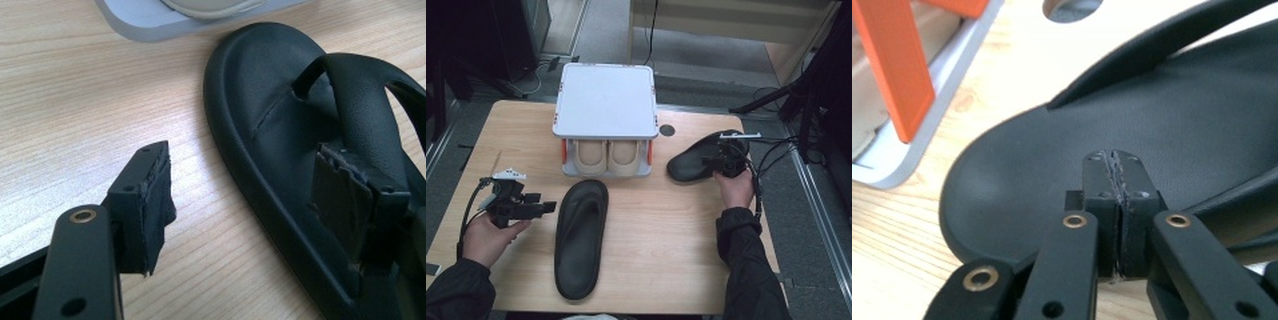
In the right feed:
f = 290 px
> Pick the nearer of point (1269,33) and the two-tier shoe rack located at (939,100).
Point (1269,33).
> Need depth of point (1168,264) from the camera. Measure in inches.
2.5 in.
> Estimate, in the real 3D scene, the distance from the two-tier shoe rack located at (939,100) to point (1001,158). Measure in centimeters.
7.5 cm.
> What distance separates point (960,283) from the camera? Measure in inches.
2.3 in.
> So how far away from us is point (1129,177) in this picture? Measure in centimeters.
8.8 cm.
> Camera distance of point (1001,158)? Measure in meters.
0.168 m.
